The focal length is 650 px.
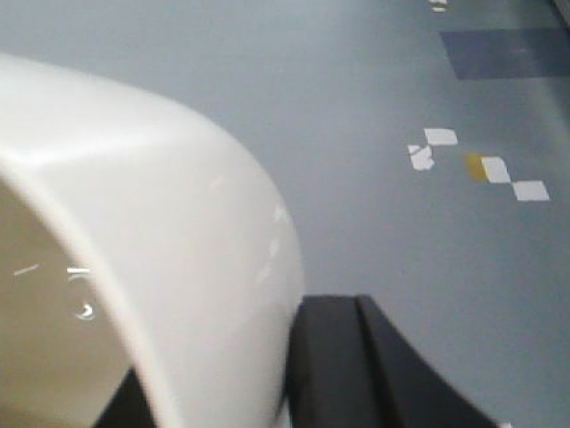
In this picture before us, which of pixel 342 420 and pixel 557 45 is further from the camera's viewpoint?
pixel 557 45

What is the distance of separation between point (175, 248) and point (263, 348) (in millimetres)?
24

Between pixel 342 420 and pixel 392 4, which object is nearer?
pixel 342 420

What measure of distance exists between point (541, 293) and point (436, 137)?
1.283 ft

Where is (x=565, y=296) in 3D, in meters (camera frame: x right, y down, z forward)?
(0.514, 0.150, 1.237)

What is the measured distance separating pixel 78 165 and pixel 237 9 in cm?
163.2

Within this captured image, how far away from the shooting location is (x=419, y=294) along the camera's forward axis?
1.231 metres

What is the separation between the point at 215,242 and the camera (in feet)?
0.343

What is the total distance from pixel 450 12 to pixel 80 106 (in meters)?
1.683

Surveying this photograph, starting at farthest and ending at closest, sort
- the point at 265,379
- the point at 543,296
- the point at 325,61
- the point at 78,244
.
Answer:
the point at 325,61
the point at 543,296
the point at 265,379
the point at 78,244

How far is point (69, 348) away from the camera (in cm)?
17.6

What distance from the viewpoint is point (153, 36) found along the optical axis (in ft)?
5.150

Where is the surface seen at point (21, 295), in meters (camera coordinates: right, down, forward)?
(-0.069, 0.021, 0.173)

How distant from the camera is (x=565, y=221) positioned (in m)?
1.323

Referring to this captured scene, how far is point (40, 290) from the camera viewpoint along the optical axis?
0.576 feet

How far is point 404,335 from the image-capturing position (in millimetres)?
1189

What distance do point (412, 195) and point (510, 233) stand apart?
0.199 meters

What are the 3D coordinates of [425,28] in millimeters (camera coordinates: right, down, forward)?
(352, -464, 1612)

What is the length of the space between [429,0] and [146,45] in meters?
0.732

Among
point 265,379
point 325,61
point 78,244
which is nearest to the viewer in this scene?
point 78,244

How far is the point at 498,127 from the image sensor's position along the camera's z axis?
1448 mm

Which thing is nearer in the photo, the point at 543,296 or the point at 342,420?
the point at 342,420

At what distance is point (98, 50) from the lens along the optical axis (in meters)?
1.536
